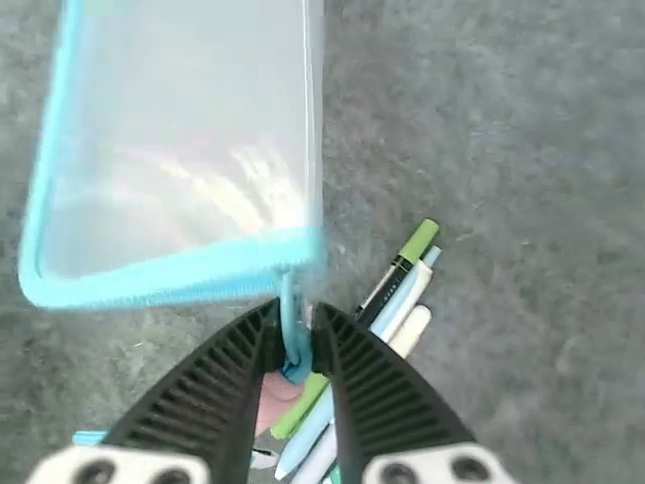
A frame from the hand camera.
how far apart the point at (325, 278) and the point at (406, 28)
In centimetres, please.
Answer: 15.0 centimeters
how far apart the point at (575, 81) and the point at (501, 366)
In centimetres, please.
Answer: 16.7 centimeters
how far apart the point at (398, 340) and the point at (58, 403)
In centimetres, please.
Answer: 18.5 centimeters
Quick one: depth of the point at (458, 288)? In centimetres, please.
Answer: 25.1 centimeters
What distance is the point at (575, 81) from the camera at? In centimetres, please.
Answer: 26.1 centimeters
If I'm looking through this camera, how far away is the point at (501, 366)? In centimetres, please.
Answer: 24.9 centimeters
Could you estimate how far the point at (58, 403) is from the camera? In centimetres, please.
Answer: 24.4 centimeters
